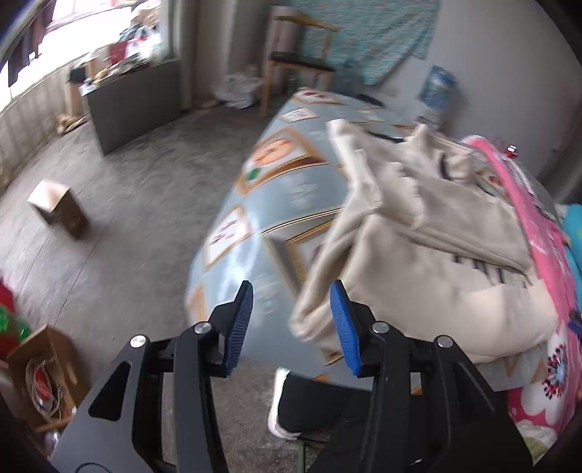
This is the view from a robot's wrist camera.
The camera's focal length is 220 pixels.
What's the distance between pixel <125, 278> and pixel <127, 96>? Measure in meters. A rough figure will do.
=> 0.91
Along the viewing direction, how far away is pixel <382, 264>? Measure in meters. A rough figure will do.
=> 0.19
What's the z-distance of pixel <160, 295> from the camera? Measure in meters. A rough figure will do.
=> 0.58
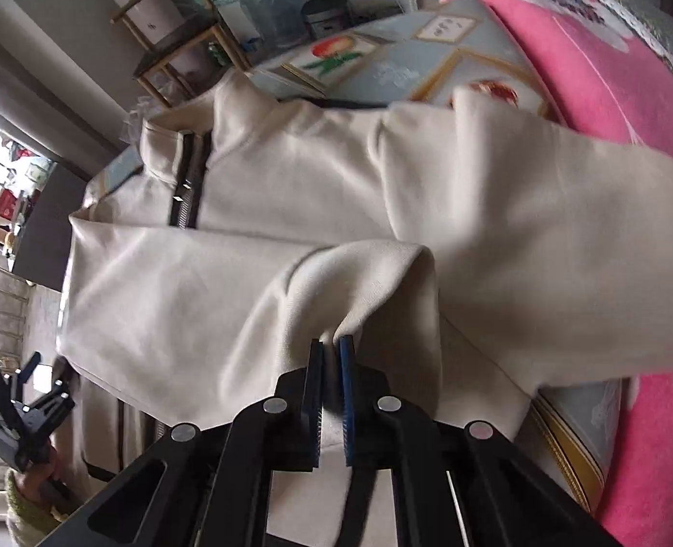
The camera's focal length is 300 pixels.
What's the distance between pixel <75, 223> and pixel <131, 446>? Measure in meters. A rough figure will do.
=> 0.30
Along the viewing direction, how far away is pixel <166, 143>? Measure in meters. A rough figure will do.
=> 0.27
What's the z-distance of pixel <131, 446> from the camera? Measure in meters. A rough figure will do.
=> 0.18
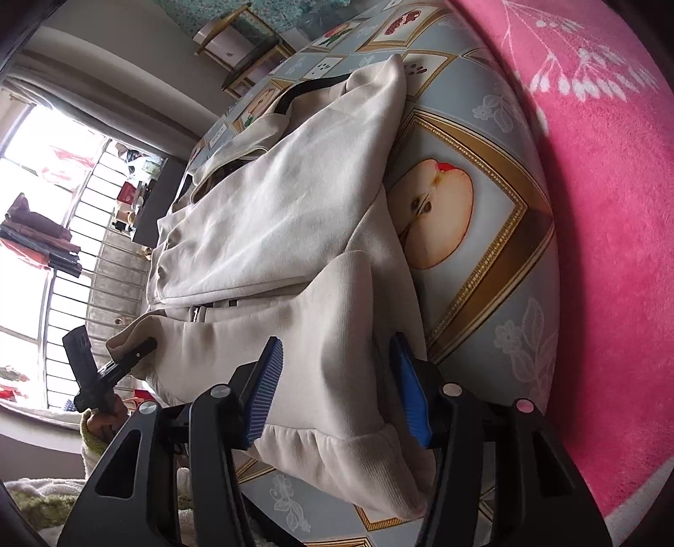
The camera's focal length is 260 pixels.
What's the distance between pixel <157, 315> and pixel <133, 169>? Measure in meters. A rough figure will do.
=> 1.49
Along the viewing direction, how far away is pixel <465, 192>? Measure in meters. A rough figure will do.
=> 0.12
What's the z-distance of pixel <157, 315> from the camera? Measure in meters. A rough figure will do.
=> 0.31
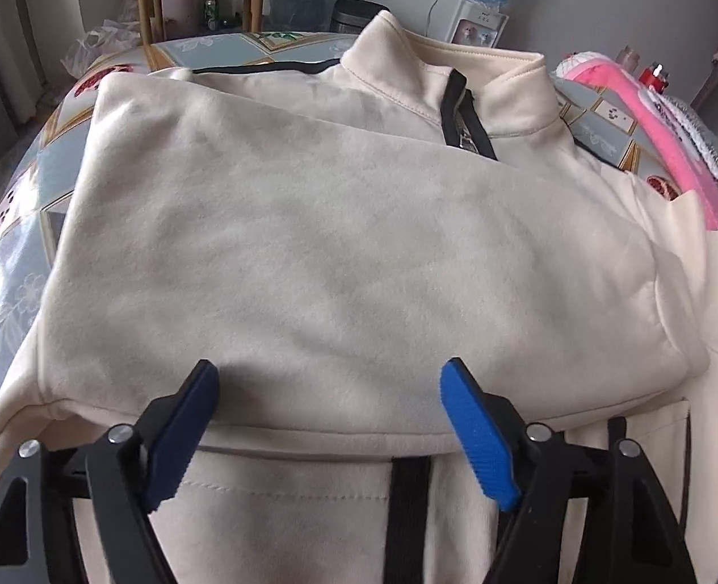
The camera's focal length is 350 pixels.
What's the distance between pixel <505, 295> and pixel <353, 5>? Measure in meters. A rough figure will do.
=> 1.52
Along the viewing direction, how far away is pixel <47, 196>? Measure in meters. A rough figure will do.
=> 0.14
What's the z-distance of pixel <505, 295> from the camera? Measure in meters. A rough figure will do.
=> 0.16
